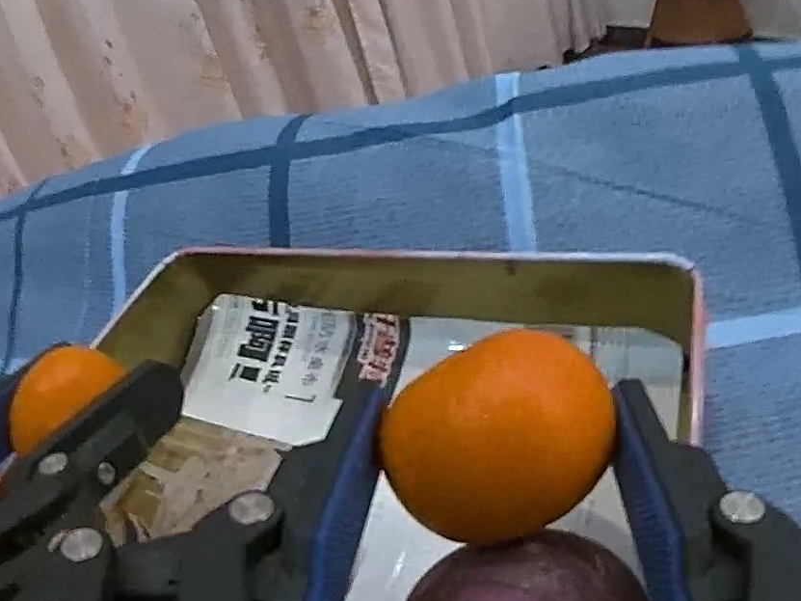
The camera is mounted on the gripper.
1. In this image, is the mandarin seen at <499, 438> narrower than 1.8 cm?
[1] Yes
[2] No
2
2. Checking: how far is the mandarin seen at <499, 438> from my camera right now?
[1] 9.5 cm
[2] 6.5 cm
1
